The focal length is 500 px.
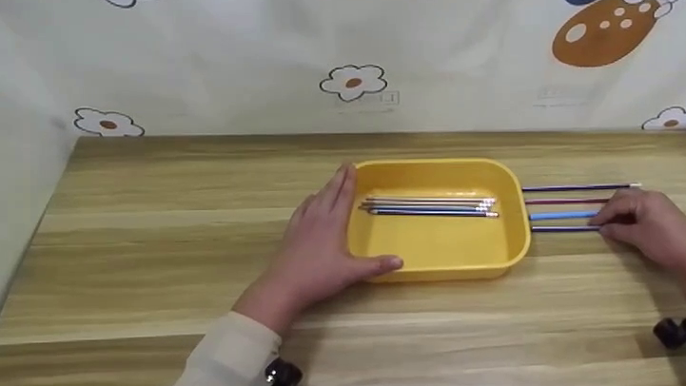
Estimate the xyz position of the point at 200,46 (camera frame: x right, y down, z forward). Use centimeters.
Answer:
(-16.6, -17.2, 60.8)

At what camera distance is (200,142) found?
81.6 cm

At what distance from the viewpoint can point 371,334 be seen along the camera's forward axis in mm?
622

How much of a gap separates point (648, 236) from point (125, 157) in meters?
0.745

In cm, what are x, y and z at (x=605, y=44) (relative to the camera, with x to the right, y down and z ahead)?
(33.1, -18.7, 57.5)

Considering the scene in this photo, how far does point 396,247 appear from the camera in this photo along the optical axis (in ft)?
2.223

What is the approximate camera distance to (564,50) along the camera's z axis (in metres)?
0.580

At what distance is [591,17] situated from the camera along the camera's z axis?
53.7cm

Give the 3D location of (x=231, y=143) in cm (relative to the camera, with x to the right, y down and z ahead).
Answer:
(-17.2, -7.9, 81.6)

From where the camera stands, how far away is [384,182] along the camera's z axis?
2.368 feet

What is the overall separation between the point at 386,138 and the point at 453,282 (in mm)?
262

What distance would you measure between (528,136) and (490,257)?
23.3 cm

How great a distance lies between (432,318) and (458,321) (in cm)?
3.3

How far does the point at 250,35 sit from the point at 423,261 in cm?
35.2

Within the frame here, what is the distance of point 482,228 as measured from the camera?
680 millimetres

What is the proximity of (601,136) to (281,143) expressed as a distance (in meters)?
0.524

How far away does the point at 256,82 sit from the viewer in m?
0.670

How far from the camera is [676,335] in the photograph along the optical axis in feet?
1.733
